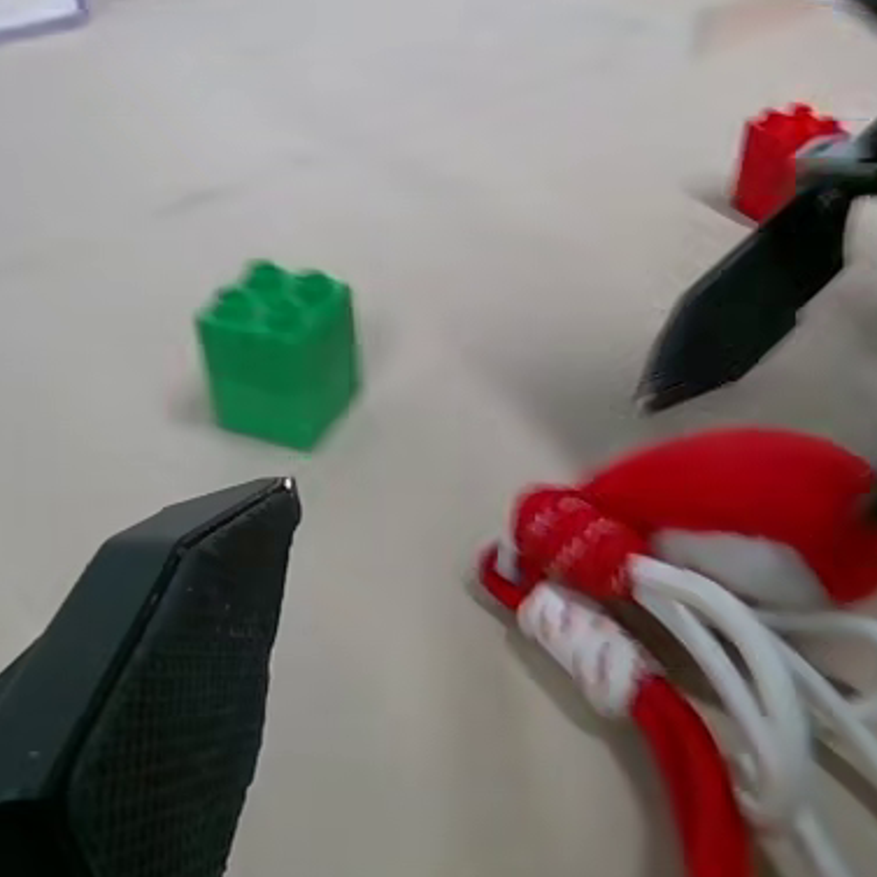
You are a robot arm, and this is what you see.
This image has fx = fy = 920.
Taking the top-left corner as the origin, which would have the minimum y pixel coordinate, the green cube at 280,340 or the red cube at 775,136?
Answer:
the red cube
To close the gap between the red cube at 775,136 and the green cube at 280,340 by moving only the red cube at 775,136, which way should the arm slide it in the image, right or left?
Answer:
left
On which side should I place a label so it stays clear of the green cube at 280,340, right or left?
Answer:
right
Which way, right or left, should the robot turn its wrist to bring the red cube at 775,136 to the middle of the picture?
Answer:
right
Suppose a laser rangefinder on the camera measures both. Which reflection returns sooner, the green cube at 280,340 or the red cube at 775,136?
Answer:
the green cube
